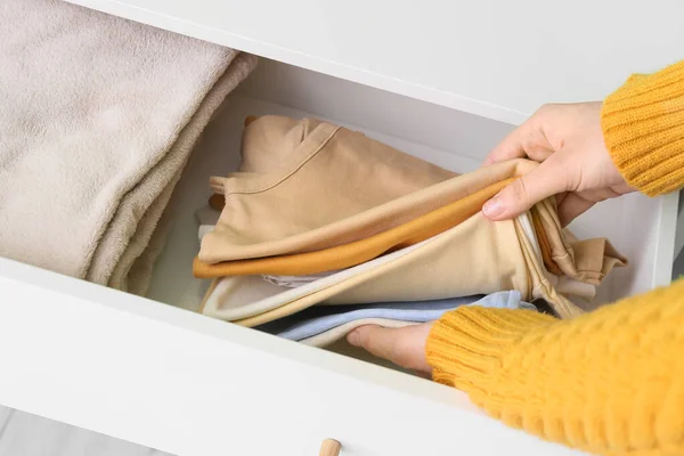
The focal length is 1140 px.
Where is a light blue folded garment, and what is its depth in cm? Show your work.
Pixel: (385, 311)
Endpoints: (255, 327), (531, 304)
Span in pixels = sqrt((531 - 255)^2 + (327 - 304)^2) = 277 px
True span: about 24.6 cm
Distance = focal length * true span / span in pixels = 1140 * 24.6 / 277 = 101.2 cm
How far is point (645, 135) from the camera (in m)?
0.928
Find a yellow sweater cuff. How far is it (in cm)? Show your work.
Pixel: (477, 344)
Endpoints: (432, 373), (534, 311)
Span in pixels = sqrt((534 - 432)^2 + (373 - 311)^2) = 119 px
True span: about 8.9 cm
Distance = focal length * true span / span in pixels = 1140 * 8.9 / 119 = 85.3 cm
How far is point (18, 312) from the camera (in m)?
0.883
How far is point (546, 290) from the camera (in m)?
0.984
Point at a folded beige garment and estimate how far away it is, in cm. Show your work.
Pixel: (345, 195)
Endpoints: (212, 185), (619, 257)
Span in pixels = sqrt((619 - 212)^2 + (257 - 185)^2) = 413 px
True span: about 38.7 cm
Distance = focal length * true span / span in pixels = 1140 * 38.7 / 413 = 106.8 cm
